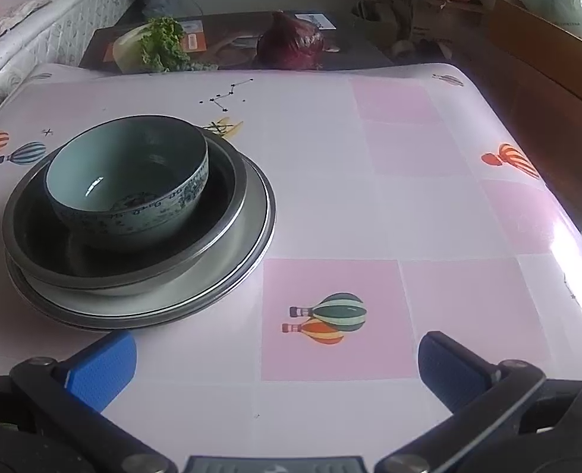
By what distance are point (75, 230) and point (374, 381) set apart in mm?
210

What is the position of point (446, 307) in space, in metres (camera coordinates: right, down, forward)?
(0.110, 0.050, 0.298)

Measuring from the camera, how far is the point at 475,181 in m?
0.40

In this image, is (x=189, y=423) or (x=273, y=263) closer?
(x=189, y=423)

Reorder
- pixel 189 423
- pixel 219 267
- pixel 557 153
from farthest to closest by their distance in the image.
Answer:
pixel 557 153
pixel 219 267
pixel 189 423

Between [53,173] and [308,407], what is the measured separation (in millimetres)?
227

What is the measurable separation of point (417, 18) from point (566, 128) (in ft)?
2.86

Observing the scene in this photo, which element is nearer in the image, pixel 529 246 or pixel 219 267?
pixel 219 267

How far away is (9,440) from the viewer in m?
0.05

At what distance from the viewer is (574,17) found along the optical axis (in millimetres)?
787

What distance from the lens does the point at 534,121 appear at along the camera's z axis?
2.969 feet

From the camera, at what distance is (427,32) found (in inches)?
58.96

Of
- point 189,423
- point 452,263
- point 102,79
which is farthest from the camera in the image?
point 102,79

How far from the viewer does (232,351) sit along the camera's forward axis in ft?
0.88

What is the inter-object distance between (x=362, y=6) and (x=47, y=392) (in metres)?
1.87

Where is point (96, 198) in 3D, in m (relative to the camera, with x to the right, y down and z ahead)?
(-0.147, -0.029, 0.314)

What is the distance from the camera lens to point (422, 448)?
6.1 cm

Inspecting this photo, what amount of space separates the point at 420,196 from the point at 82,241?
0.28 metres

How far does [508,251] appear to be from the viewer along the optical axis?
340mm

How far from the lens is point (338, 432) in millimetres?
233

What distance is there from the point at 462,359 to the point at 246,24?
87.2 centimetres

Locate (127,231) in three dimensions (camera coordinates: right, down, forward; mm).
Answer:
(-99, -3, 257)

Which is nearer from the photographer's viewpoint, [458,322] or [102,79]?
[458,322]
